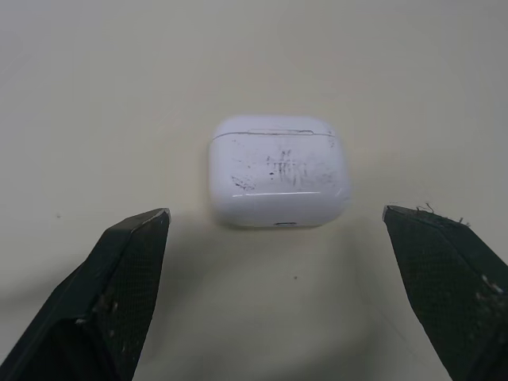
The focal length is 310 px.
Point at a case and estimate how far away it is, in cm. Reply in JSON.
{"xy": [279, 171], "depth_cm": 10.0}
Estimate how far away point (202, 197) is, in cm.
11.4
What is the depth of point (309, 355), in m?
0.093
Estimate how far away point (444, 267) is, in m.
0.070
